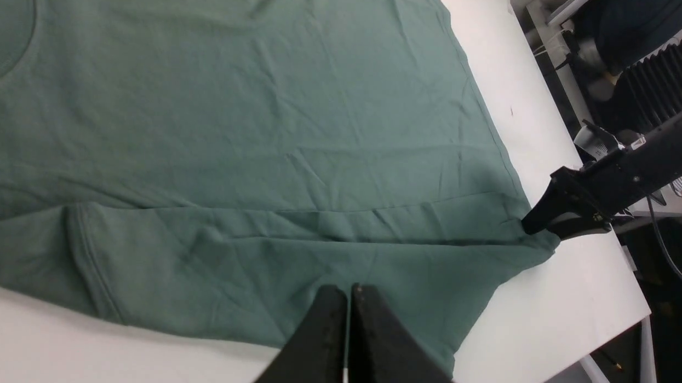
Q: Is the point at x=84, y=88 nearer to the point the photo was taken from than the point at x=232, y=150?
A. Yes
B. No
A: A
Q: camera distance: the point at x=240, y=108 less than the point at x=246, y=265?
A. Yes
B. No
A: B
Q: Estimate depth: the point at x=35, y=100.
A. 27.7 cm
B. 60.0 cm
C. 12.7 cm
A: A
